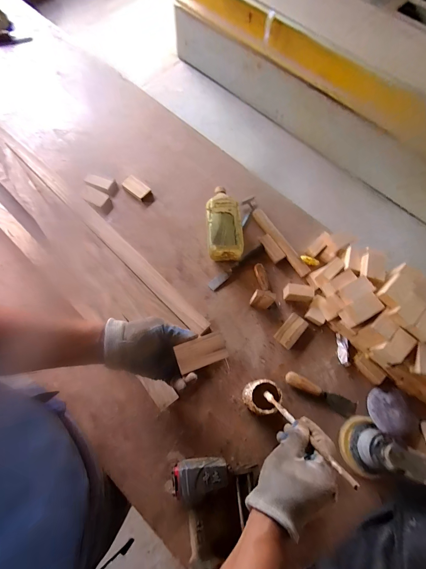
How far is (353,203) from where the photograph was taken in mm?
1676

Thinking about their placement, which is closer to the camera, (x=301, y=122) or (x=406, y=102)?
(x=406, y=102)

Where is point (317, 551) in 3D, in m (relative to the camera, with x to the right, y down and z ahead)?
(0.202, 0.521, 0.490)

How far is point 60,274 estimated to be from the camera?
594 mm

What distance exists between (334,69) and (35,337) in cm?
186.8

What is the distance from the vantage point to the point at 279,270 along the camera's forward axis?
0.707m

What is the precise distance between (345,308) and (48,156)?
3.135 ft

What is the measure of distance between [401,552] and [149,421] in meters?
0.511

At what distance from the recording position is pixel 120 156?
0.792 meters

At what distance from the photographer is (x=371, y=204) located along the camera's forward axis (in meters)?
1.630

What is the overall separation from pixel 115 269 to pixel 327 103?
64.08 inches

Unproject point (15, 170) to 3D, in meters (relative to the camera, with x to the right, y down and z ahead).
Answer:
(-0.515, -0.293, 0.662)

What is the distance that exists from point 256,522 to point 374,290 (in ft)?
1.633

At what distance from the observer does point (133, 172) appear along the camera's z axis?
78.7 cm

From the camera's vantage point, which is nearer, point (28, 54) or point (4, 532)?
point (4, 532)

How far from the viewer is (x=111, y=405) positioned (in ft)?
1.823

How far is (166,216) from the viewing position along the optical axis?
0.754 meters

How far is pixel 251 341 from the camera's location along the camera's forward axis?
2.084 feet

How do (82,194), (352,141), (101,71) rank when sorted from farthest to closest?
(352,141) → (101,71) → (82,194)

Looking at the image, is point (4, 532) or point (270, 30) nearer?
point (4, 532)

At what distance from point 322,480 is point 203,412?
0.307 m

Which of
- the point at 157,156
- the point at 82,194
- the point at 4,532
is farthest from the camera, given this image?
the point at 157,156

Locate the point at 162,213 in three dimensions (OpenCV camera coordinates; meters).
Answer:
(-0.150, -0.202, 0.755)
